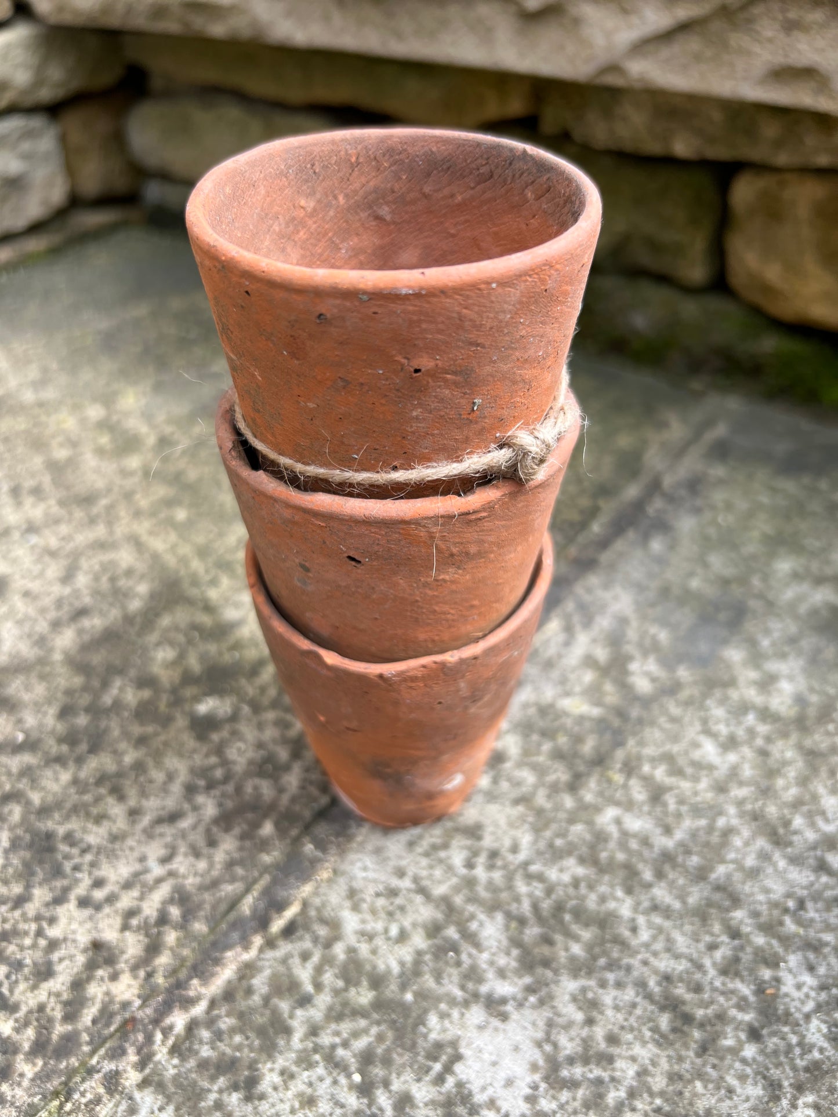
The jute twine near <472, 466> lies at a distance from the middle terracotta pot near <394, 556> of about 2.8 cm.
